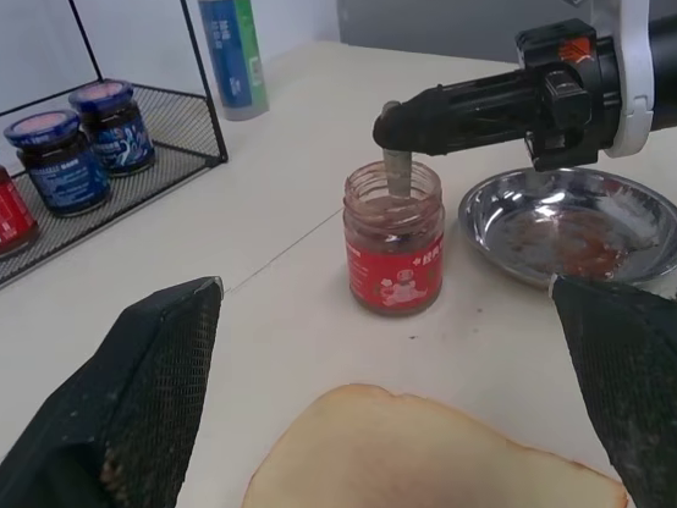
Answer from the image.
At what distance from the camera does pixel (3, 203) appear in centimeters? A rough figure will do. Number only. 38
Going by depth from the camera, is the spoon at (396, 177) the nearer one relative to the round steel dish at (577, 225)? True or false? true
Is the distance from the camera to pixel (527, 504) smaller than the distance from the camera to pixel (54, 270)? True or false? true
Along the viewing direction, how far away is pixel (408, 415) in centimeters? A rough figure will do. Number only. 23
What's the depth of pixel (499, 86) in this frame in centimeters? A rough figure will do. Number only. 21
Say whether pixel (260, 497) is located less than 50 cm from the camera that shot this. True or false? true
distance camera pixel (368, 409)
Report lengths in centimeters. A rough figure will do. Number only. 23
